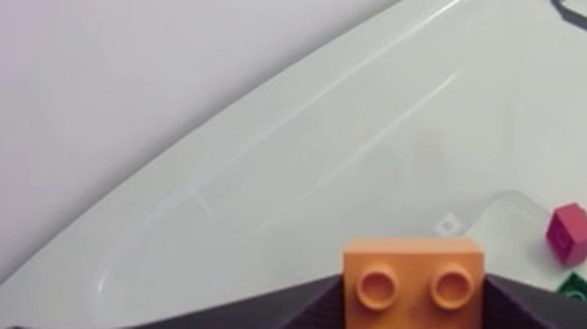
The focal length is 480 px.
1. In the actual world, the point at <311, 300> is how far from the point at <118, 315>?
134 mm
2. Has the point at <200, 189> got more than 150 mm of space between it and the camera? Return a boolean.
true
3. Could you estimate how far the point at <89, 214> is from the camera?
490 mm
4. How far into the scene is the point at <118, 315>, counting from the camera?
181 mm
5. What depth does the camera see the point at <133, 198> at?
480 mm
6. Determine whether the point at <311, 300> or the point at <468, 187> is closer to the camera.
the point at <311, 300>
